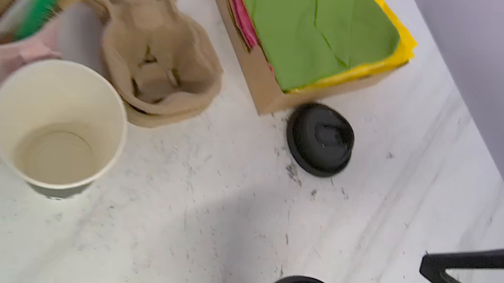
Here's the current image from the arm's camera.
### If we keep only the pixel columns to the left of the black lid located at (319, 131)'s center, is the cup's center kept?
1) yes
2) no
1)

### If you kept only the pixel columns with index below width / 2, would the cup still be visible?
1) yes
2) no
1)

